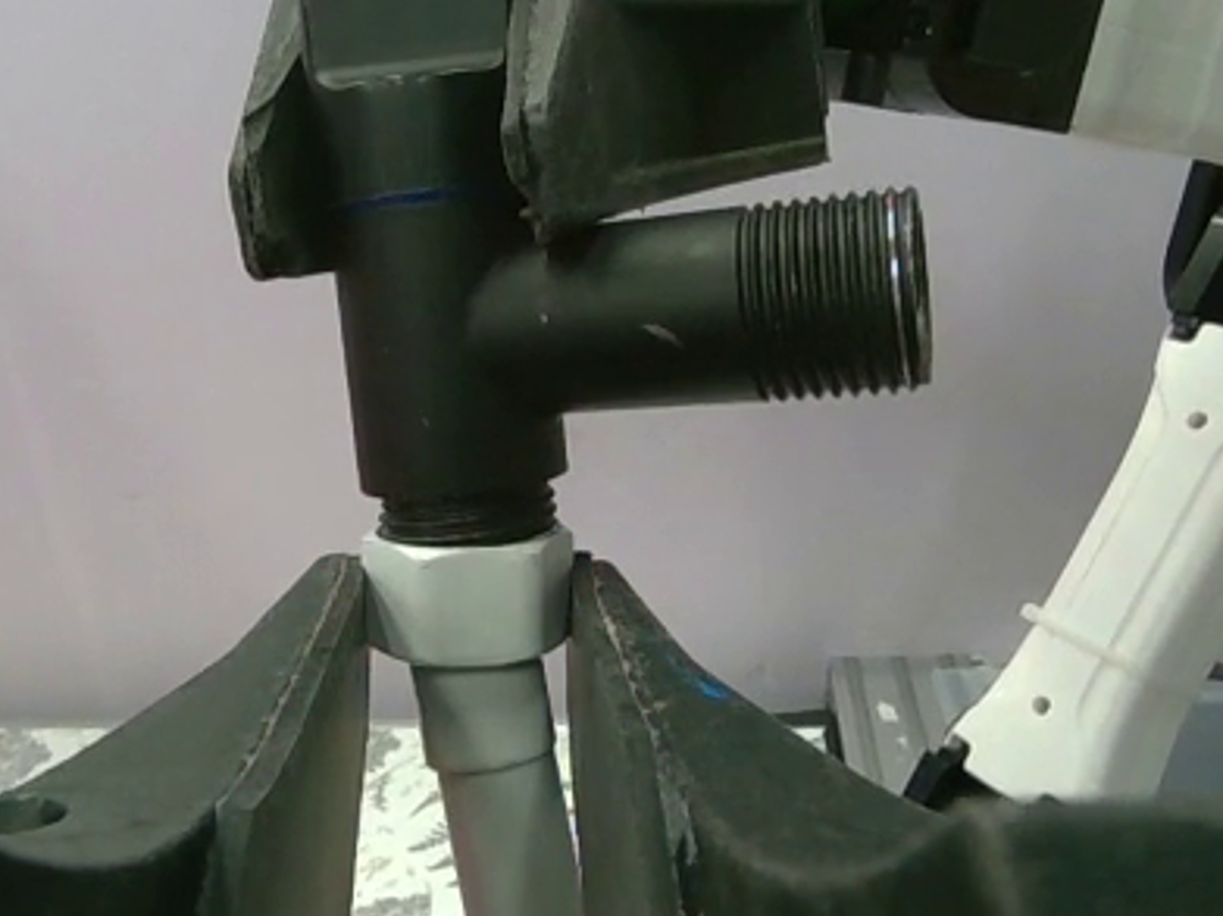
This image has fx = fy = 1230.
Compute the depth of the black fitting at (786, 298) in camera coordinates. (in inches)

4.6

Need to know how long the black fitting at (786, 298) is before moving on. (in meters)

0.045

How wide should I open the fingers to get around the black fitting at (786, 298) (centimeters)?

1.9

